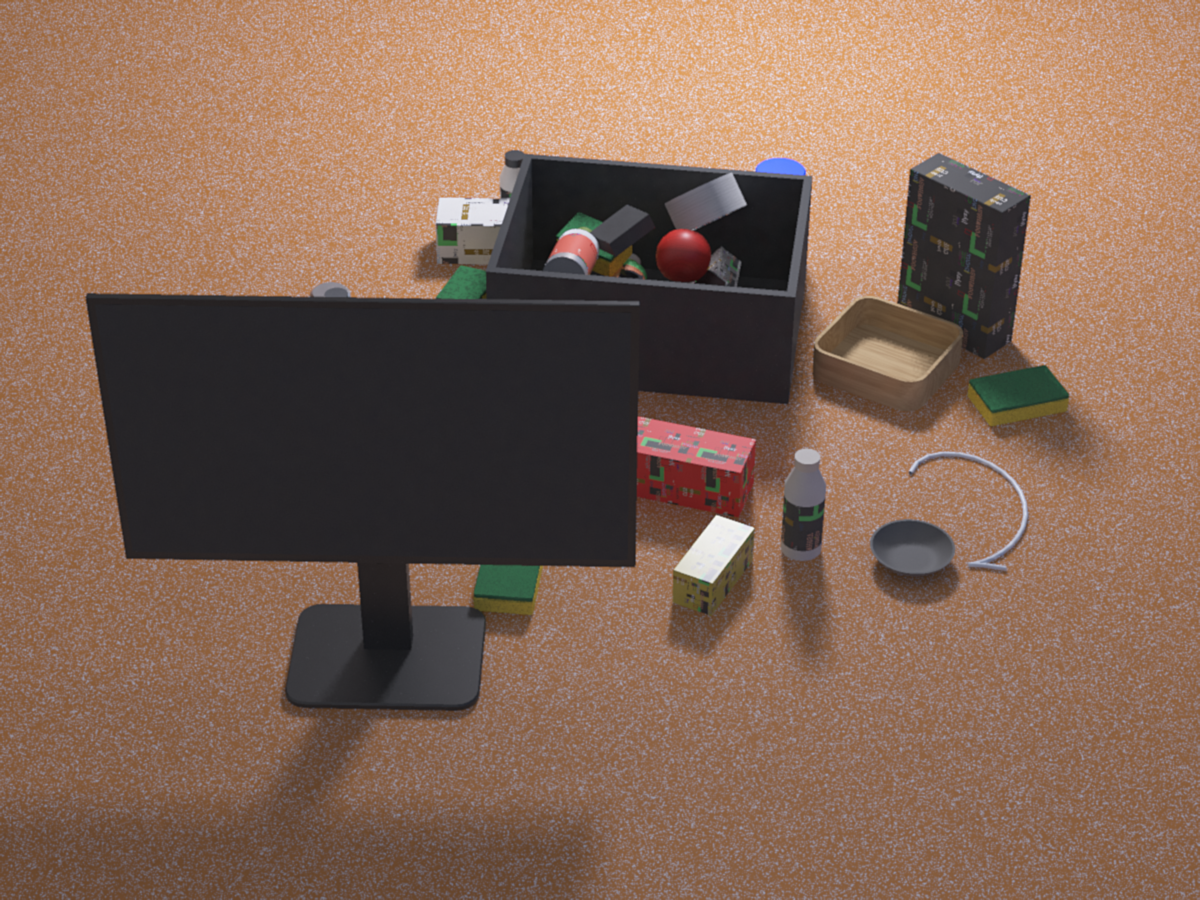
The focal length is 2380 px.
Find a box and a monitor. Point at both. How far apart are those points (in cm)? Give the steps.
Box: pixel (622, 230), depth ≈ 318.4 cm
Monitor: pixel (373, 458), depth ≈ 255.4 cm
Offset in the image plane ≈ 40.8 cm
Depth offset = 318.4 − 255.4 = 63.0 cm
Distance = √(offset in the image plane² + depth offset²) = √(40.8² + 63.0²) = 75.1 cm
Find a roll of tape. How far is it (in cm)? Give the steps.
Location: (706, 203)
Edges: (672, 219), (738, 189)
Span in the image = √((738 − 672)² + (219 − 189)²) = 72 px
Actual span ≈ 9.7 cm
Distance from the camera = focal length × actual span ÷ span in the image = 2380 × 9.7 ÷ 72 = 320.6 cm
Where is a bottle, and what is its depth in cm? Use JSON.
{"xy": [803, 508], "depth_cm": 282.9}
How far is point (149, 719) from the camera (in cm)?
265.9
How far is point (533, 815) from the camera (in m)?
2.545
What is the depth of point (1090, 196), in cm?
354.3
